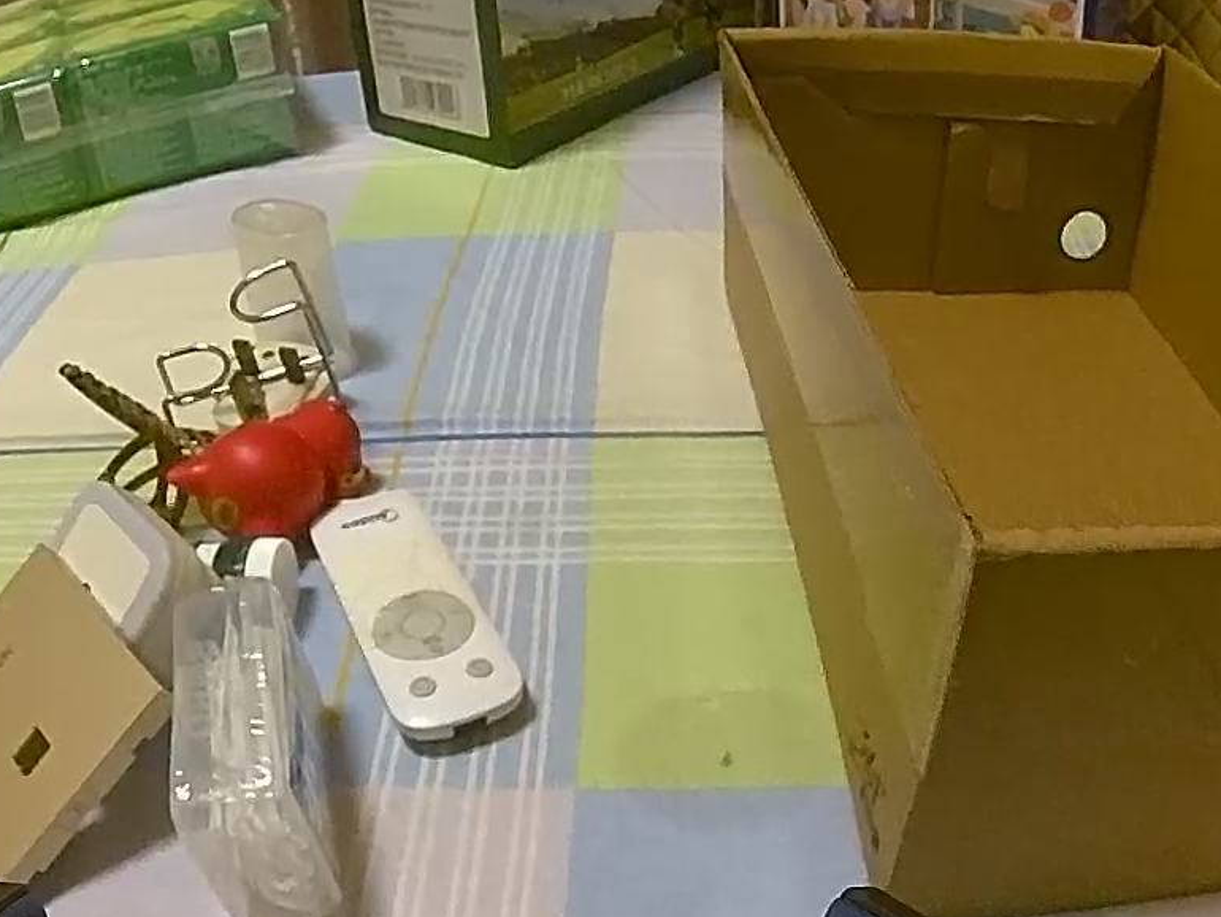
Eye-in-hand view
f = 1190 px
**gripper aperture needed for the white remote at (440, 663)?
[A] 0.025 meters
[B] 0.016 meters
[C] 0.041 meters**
[C] 0.041 meters

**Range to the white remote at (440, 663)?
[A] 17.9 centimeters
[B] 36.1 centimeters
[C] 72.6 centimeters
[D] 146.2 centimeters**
[B] 36.1 centimeters

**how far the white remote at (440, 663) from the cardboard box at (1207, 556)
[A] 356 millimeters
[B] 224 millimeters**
[B] 224 millimeters

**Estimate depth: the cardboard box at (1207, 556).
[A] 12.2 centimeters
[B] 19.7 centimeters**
[B] 19.7 centimeters

